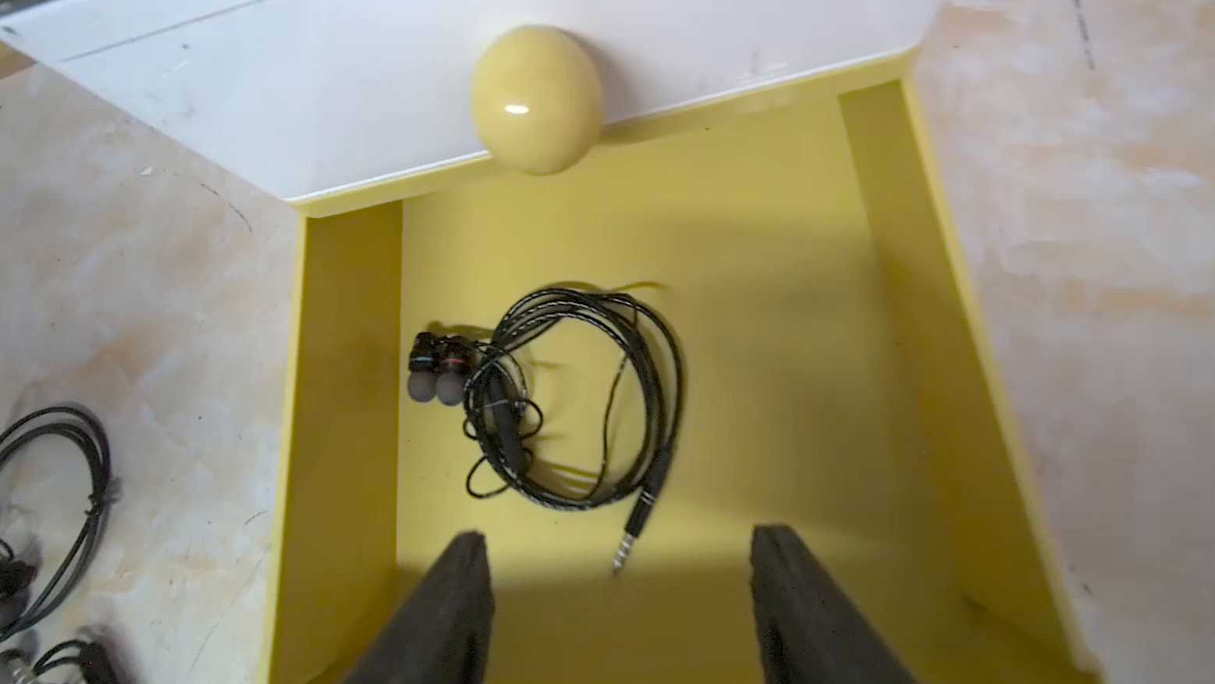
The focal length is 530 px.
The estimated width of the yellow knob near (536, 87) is 0.027 m.
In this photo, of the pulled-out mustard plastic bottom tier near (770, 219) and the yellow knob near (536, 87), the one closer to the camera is the yellow knob.
